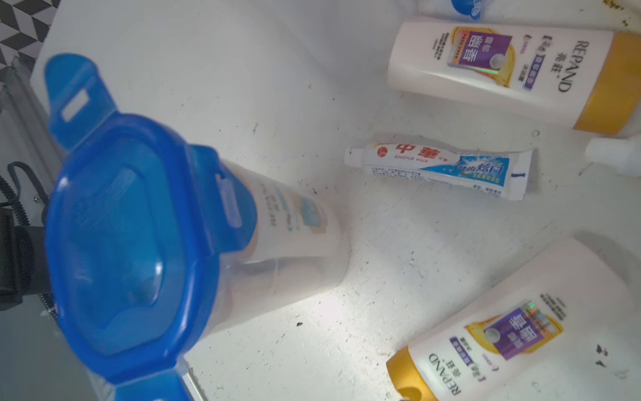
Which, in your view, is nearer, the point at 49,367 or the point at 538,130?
the point at 538,130

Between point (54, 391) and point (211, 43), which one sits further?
point (54, 391)

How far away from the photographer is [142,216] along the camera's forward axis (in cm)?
9.9

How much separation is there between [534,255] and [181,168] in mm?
182

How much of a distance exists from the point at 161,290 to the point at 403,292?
0.501 feet

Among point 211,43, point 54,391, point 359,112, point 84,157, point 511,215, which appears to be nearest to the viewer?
point 84,157

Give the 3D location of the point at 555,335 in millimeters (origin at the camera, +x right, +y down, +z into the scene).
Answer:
(112, 61, 156)

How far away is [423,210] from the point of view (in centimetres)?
20.6

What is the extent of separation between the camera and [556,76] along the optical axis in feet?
0.56

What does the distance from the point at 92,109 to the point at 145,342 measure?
0.254ft

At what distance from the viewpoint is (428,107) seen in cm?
21.2

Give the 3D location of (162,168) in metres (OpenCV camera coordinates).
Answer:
(-0.048, -0.009, 0.096)

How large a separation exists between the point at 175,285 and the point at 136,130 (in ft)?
0.16

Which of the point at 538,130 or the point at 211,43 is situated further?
the point at 211,43

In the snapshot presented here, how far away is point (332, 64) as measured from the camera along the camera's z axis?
243mm

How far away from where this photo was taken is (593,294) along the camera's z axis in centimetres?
15.5

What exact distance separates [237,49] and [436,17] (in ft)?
0.51

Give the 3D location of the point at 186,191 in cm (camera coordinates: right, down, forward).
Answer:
(-4.0, -0.2, 9.4)

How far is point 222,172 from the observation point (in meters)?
0.11

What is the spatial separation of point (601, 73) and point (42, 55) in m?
0.57

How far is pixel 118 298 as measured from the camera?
101 mm

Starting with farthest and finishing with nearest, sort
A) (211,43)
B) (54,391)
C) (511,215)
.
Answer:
(54,391), (211,43), (511,215)

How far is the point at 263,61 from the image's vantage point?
0.27m
